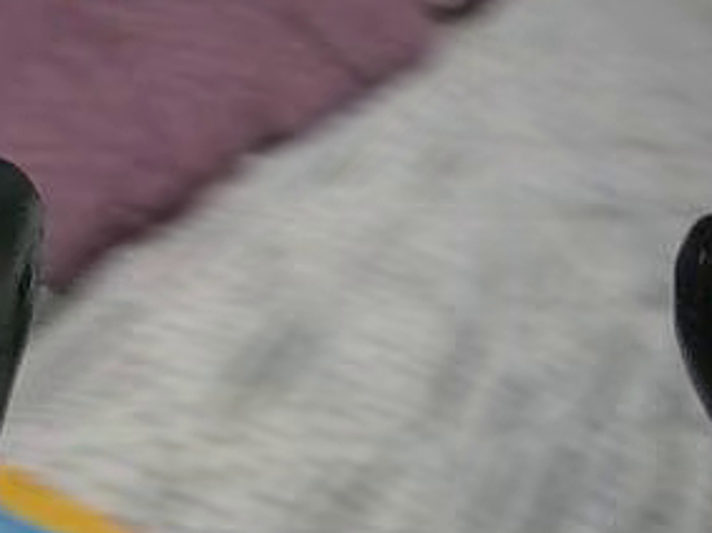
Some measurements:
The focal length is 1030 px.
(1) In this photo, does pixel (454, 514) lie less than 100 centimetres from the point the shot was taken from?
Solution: Yes
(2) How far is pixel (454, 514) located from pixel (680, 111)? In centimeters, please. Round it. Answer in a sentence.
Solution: The distance is about 54 centimetres.
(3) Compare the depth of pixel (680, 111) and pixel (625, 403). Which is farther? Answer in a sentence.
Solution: Pixel (680, 111) is the farther one.
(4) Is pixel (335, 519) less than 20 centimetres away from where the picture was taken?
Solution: No
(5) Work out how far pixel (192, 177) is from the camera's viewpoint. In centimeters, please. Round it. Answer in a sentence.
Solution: It's 58 centimetres away.
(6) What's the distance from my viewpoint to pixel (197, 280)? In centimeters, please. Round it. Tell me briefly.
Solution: Roughly 55 centimetres.
